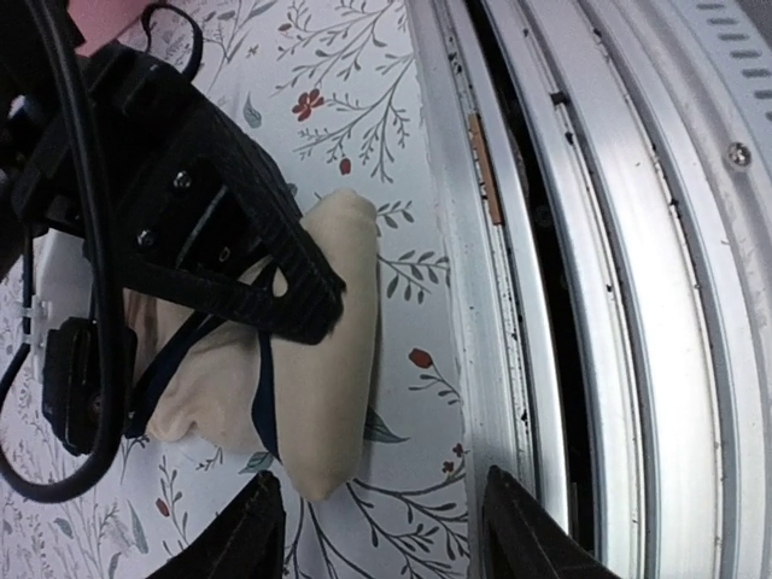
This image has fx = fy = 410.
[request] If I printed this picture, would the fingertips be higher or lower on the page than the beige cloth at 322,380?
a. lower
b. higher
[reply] a
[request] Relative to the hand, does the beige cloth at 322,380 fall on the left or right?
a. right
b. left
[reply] b
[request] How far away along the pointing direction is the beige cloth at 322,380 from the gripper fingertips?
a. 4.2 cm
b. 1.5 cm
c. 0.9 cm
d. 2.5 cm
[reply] d
